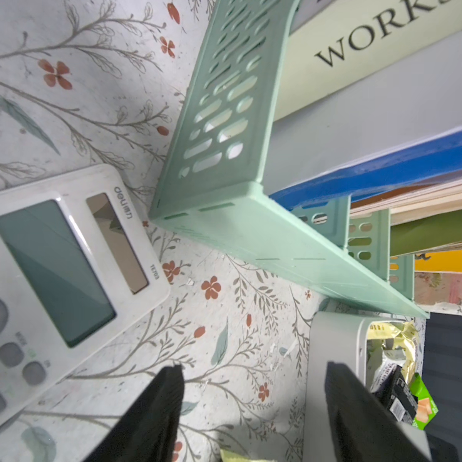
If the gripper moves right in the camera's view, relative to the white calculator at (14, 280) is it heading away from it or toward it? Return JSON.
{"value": "away from it"}
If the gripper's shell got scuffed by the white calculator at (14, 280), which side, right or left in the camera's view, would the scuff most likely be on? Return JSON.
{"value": "left"}
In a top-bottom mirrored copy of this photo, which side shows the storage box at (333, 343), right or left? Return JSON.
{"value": "right"}
